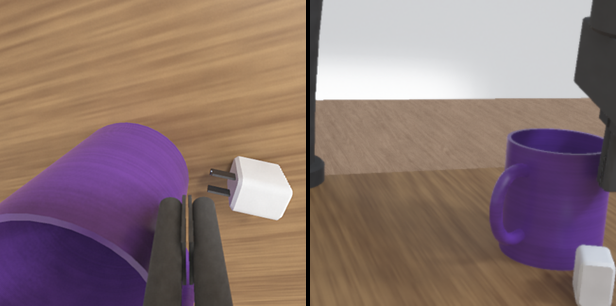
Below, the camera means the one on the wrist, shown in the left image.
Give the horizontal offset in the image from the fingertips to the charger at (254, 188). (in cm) right by 3.9cm
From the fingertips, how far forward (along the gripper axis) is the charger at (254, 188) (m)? 0.033m
